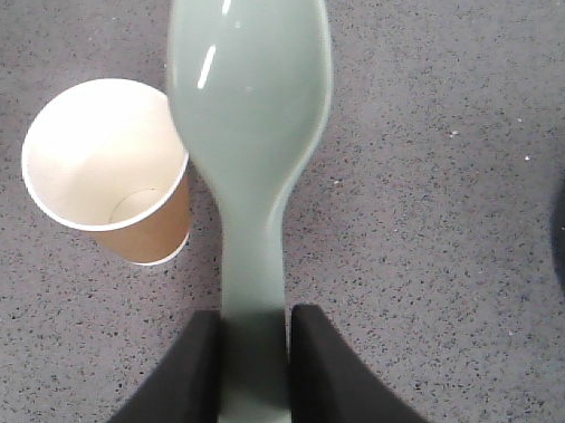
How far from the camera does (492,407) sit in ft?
1.227

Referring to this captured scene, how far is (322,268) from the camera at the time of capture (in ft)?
1.325

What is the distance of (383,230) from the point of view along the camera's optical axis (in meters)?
0.416

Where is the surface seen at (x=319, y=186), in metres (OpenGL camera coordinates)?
(0.029, 0.019, -0.428)

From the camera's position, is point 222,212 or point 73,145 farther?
point 73,145

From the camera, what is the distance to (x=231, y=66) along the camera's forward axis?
0.155m

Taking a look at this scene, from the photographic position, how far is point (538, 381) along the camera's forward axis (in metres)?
0.381

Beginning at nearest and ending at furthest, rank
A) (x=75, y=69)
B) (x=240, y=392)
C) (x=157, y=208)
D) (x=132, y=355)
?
(x=240, y=392) → (x=157, y=208) → (x=132, y=355) → (x=75, y=69)

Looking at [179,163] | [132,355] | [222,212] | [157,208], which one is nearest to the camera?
[222,212]

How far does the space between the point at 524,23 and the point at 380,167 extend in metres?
0.191

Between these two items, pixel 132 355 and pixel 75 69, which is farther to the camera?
pixel 75 69

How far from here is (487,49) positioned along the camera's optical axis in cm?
47.7

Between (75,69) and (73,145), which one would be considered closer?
(73,145)

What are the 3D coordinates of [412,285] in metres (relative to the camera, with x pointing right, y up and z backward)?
(0.093, -0.053, -0.402)

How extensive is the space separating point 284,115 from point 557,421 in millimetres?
325

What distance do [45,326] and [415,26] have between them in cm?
38.6

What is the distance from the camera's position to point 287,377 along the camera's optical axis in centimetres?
8.7

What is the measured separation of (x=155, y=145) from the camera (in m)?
0.356

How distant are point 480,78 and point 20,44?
1.283ft

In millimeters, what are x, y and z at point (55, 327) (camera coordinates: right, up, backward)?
(-159, -82, -381)

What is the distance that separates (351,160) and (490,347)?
0.167 meters

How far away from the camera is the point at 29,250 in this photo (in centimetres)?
40.0

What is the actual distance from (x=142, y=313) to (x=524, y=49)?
379 mm
